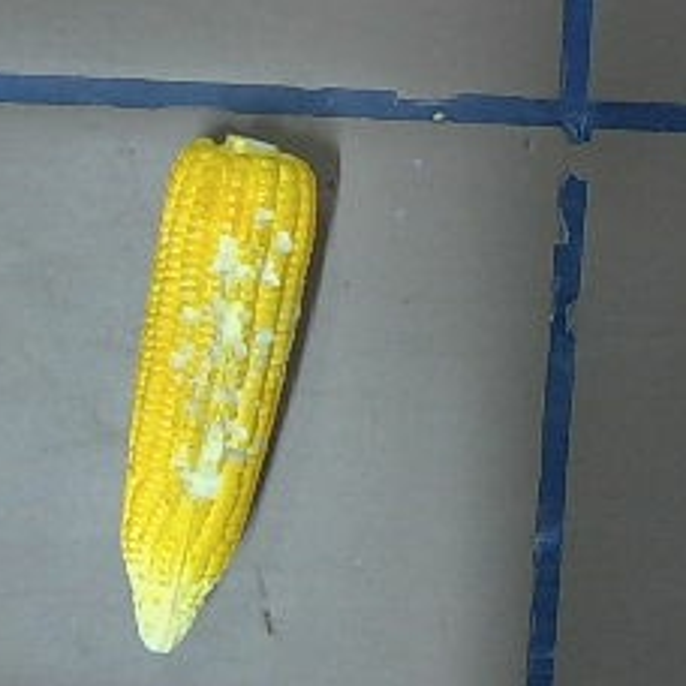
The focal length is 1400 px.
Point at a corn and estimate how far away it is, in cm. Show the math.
Position in the image: (215, 386)
Opposite edges: (170, 651), (255, 140)
Apparent size = √((255 - 170)² + (651 - 140)²) = 518 px
Physical size ≈ 18.2 cm
Distance = focal length × physical size / apparent size = 1400 × 18.2 / 518 = 49.2 cm
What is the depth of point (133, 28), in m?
0.481
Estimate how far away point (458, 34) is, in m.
0.479
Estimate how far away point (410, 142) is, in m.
0.486
